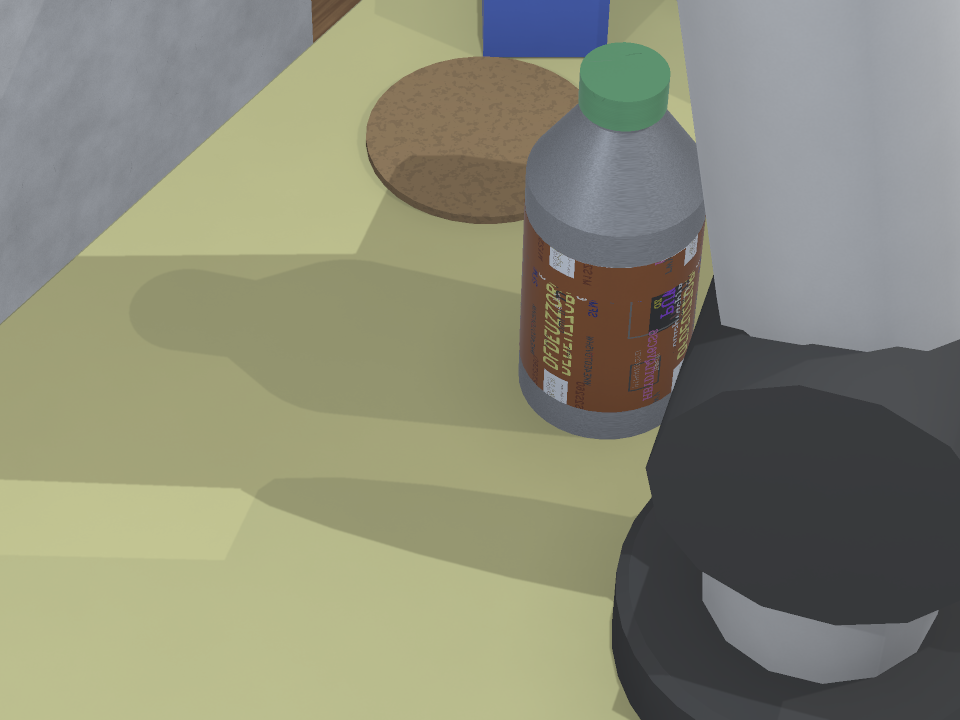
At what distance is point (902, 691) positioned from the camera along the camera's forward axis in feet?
2.710

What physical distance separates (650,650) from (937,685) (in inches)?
3.64

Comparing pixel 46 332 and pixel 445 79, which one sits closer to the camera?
pixel 46 332

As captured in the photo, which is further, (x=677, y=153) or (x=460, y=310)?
(x=460, y=310)

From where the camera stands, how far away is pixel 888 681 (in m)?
0.829

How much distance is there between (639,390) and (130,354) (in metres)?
0.193

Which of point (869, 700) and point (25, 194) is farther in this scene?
point (25, 194)

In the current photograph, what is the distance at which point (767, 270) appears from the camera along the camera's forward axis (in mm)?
707

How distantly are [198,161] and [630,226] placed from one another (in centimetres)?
24.2

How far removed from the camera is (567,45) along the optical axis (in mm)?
1080

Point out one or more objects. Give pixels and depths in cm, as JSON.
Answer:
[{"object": "bottle", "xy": [610, 251], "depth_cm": 87.2}]

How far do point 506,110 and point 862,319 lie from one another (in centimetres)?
37.3

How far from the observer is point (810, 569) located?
2.500 feet

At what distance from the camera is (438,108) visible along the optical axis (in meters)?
1.058

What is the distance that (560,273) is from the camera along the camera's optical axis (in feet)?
2.916

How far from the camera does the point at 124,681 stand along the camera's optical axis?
86.7 cm

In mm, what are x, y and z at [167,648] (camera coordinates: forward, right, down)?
(876, -106, 98)

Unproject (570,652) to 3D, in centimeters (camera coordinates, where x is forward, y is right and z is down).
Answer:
(87.8, 3.1, 9.9)
